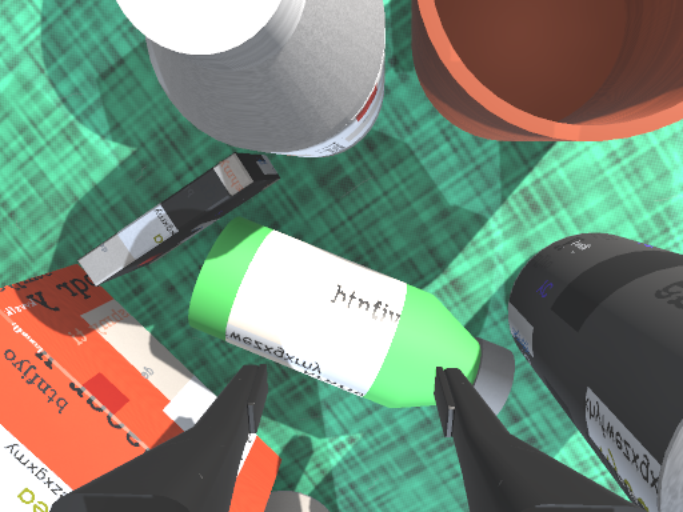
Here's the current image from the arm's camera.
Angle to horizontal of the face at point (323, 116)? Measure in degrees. 58
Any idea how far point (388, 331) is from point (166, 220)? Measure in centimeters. 8.8
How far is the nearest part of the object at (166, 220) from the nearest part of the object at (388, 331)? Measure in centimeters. 0.5
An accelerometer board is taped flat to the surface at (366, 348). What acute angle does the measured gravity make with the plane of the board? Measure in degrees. 84
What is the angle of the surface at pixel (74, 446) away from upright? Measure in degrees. 90
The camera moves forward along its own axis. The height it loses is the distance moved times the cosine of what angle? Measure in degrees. 12
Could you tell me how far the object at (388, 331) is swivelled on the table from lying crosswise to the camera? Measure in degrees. 21
